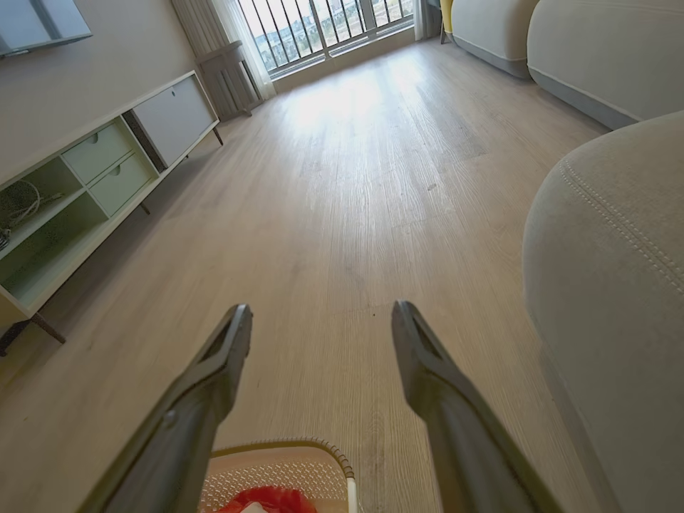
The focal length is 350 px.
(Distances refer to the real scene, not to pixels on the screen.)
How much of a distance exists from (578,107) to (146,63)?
2659mm

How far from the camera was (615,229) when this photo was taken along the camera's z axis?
31.1cm

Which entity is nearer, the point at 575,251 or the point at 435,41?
the point at 575,251

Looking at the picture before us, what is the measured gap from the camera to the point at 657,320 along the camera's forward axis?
0.257 metres

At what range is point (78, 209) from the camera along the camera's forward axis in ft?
4.533

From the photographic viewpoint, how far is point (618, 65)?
0.860m

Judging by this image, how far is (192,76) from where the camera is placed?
2.272 metres

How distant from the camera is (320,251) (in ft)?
3.472

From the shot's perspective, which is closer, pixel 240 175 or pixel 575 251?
pixel 575 251

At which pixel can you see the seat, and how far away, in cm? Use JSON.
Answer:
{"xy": [660, 285], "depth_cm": 26.0}

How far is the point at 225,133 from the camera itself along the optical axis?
2.899 metres

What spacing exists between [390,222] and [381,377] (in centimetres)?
51.4

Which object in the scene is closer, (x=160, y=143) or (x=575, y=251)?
(x=575, y=251)

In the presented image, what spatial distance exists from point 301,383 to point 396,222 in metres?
0.545

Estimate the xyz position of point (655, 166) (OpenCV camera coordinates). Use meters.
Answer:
(0.275, -0.079, 0.318)

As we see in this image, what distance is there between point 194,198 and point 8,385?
1.142 meters

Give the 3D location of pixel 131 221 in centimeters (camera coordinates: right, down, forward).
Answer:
(-121.8, -20.0, 194.9)

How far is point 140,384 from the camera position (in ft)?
2.819

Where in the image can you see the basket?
[291,444]
